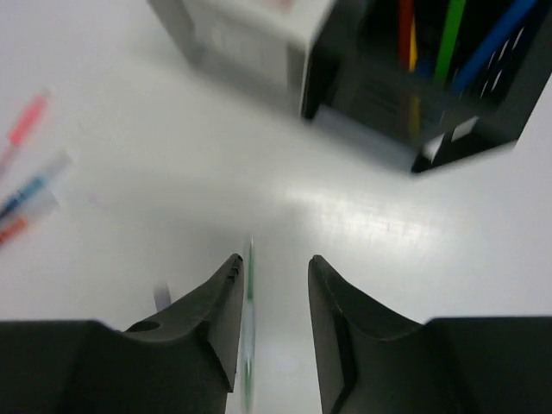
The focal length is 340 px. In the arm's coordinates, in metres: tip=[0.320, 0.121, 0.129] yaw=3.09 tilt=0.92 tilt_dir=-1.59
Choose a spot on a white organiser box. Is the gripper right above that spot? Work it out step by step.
White organiser box: pixel (254, 43)
Where the gripper would land: (284, 249)
Gap right in the picture ≈ -0.016 m
Gap up in the picture ≈ 0.130 m
Picture right, in the arm's axes = (cos(yaw), sin(yaw)) = (cos(3.09), sin(3.09)) = (-0.999, 0.052)
Picture up, in the arm's axes = (-sin(yaw), cos(yaw)) = (-0.052, -0.999)
Move = gap right × picture right + gap up × picture up = -0.016 × (-0.999, 0.052) + 0.130 × (-0.052, -0.999) = (0.009, -0.131) m
Goal = tip + move = (0.320, 0.121) + (0.009, -0.131) = (0.329, -0.010) m
Length of the move = √(0.009² + (-0.131)²) = 0.131 m
Lined up (within 0.02 m)? 0.131 ≥ 0.02, so no
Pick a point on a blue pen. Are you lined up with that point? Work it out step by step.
Blue pen: pixel (56, 166)
Where the gripper would land: (284, 249)
Gap right in the picture ≈ -0.197 m
Gap up in the picture ≈ 0.073 m
Picture right, in the arm's axes = (cos(yaw), sin(yaw)) = (cos(3.09), sin(3.09)) = (-0.999, 0.052)
Picture up, in the arm's axes = (-sin(yaw), cos(yaw)) = (-0.052, -0.999)
Move = gap right × picture right + gap up × picture up = -0.197 × (-0.999, 0.052) + 0.073 × (-0.052, -0.999) = (0.193, -0.083) m
Goal = tip + move = (0.320, 0.121) + (0.193, -0.083) = (0.513, 0.038) m
Length of the move = √(0.193² + (-0.083)²) = 0.210 m
Lined up (within 0.02 m)? 0.210 ≥ 0.02, so no
